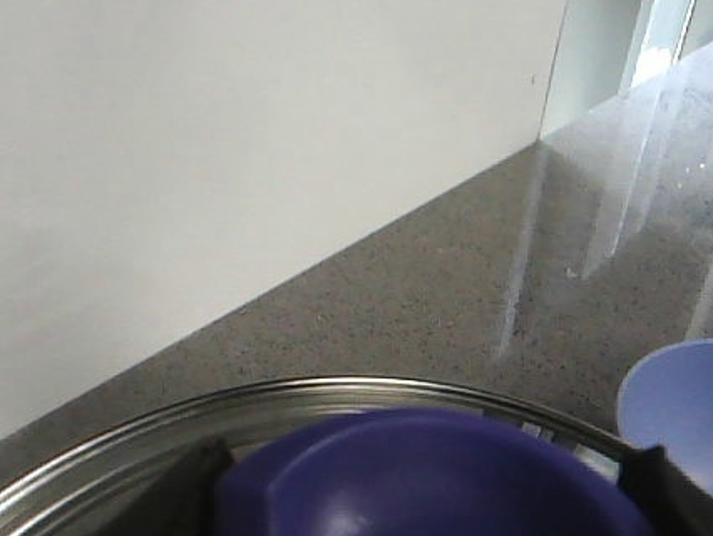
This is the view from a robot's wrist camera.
**Question:** Say which is more distant from the camera: the spot at (x=248, y=257) or the spot at (x=519, y=459). Reply in plain English.
**Answer:** Between the spot at (x=248, y=257) and the spot at (x=519, y=459), the greater distance from the camera belongs to the spot at (x=248, y=257).

**Question:** Do you think the spot at (x=292, y=10) or the spot at (x=447, y=19) is closer to the camera? Reply in plain English.
**Answer:** Comparing how far the spot at (x=292, y=10) and the spot at (x=447, y=19) are from the camera, the nearer is the spot at (x=292, y=10).

**Question:** whats closer to the camera the spot at (x=268, y=237) or the spot at (x=558, y=258)
Reply in plain English.
**Answer:** Of the spot at (x=268, y=237) and the spot at (x=558, y=258), nearest the camera position is the spot at (x=268, y=237).

**Question:** camera to the spot at (x=360, y=320) distance pls
(in mm) Reply in plain English.
**Answer:** The distance from the camera to the spot at (x=360, y=320) is 488 mm.

